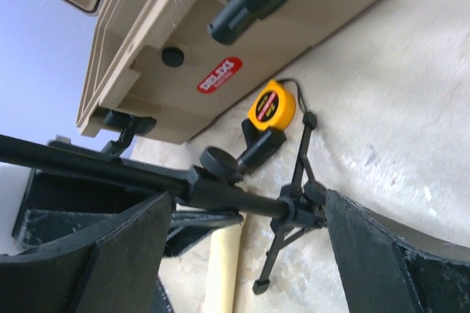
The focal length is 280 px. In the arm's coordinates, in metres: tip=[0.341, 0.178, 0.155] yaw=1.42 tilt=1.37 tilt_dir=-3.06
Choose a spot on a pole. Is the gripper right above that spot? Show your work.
Pole: pixel (97, 166)
Where the gripper would land: (374, 241)
Error right in the image ≈ -0.017 m
Error up in the image ≈ 0.010 m
Image right, in the arm's axes = (cos(yaw), sin(yaw)) = (cos(1.42), sin(1.42)) = (0.150, 0.989)
Image up, in the arm's axes = (-sin(yaw), cos(yaw)) = (-0.989, 0.150)
Move = error right × image right + error up × image up = -0.017 × (0.150, 0.989) + 0.010 × (-0.989, 0.150) = (-0.012, -0.015) m
Goal = tip + move = (0.341, 0.178) + (-0.012, -0.015) = (0.329, 0.163) m
Distance to move = √((-0.012)² + (-0.015)²) = 0.019 m
Lined up (within 0.02 m)? 0.019 < 0.02, so yes
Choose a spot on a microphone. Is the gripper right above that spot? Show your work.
Microphone: pixel (224, 267)
Where the gripper would land: (374, 241)
Error right in the image ≈ -0.167 m
Error up in the image ≈ -0.010 m
Image right, in the arm's axes = (cos(yaw), sin(yaw)) = (cos(1.42), sin(1.42)) = (0.150, 0.989)
Image up, in the arm's axes = (-sin(yaw), cos(yaw)) = (-0.989, 0.150)
Move = error right × image right + error up × image up = -0.167 × (0.150, 0.989) + (-0.010) × (-0.989, 0.150) = (-0.015, -0.167) m
Goal = tip + move = (0.341, 0.178) + (-0.015, -0.167) = (0.326, 0.011) m
Distance to move = √((-0.015)² + (-0.167)²) = 0.168 m
Lined up (within 0.02 m)? 0.168 ≥ 0.02, so no
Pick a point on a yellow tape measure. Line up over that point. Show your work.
Yellow tape measure: pixel (271, 104)
Where the gripper would land: (374, 241)
Error right in the image ≈ -0.074 m
Error up in the image ≈ 0.162 m
Image right, in the arm's axes = (cos(yaw), sin(yaw)) = (cos(1.42), sin(1.42)) = (0.150, 0.989)
Image up, in the arm's axes = (-sin(yaw), cos(yaw)) = (-0.989, 0.150)
Move = error right × image right + error up × image up = -0.074 × (0.150, 0.989) + 0.162 × (-0.989, 0.150) = (-0.171, -0.049) m
Goal = tip + move = (0.341, 0.178) + (-0.171, -0.049) = (0.170, 0.129) m
Distance to move = √((-0.171)² + (-0.049)²) = 0.178 m
Lined up before moving (within 0.02 m)? 0.178 ≥ 0.02, so no
